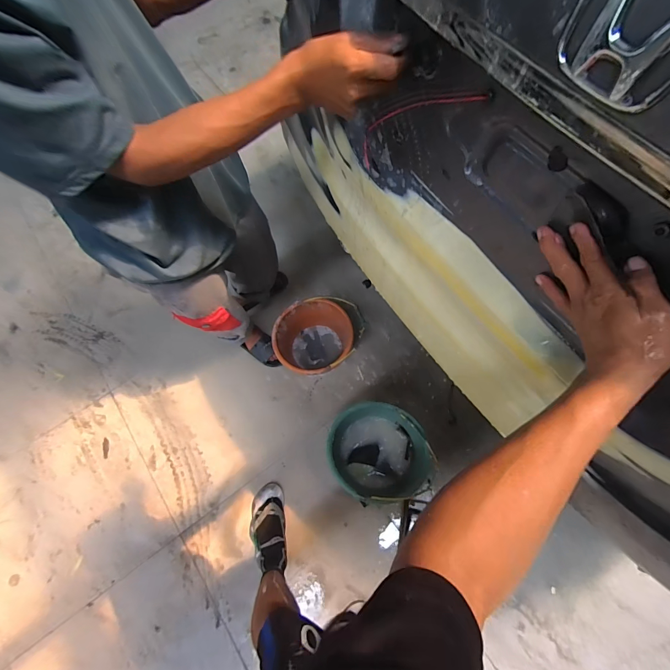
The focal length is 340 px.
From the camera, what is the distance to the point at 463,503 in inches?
10.89

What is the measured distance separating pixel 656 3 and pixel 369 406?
975mm

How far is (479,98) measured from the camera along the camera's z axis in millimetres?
362

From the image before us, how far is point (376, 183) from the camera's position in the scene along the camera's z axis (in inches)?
20.39

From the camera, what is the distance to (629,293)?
0.290 metres

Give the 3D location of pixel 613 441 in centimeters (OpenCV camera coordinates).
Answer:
(32.4, 12.3, 39.3)

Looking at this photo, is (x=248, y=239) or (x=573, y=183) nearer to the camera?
(x=573, y=183)

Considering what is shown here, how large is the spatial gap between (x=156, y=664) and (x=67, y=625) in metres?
0.309

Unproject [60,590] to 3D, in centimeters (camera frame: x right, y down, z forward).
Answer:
(-91.9, 85.8, 113.2)

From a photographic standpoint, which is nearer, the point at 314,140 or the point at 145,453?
the point at 314,140

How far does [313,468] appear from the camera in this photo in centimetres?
122.6

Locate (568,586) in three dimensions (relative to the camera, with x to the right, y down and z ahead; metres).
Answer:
(0.716, 0.772, 1.037)

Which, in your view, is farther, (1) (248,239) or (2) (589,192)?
(1) (248,239)

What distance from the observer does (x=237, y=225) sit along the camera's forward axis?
75.9 centimetres

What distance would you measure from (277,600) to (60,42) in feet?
3.393

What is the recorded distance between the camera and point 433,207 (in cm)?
46.8

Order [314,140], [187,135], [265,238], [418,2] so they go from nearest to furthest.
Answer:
[418,2]
[187,135]
[314,140]
[265,238]

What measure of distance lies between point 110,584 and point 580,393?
1.482 metres

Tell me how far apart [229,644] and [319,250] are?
1.463 m

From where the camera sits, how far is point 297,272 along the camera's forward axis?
1499mm

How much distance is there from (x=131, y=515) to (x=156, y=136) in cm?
130.7

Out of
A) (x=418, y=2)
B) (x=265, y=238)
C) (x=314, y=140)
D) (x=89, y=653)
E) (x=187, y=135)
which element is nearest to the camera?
(x=418, y=2)

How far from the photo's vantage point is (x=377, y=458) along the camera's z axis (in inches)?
44.43
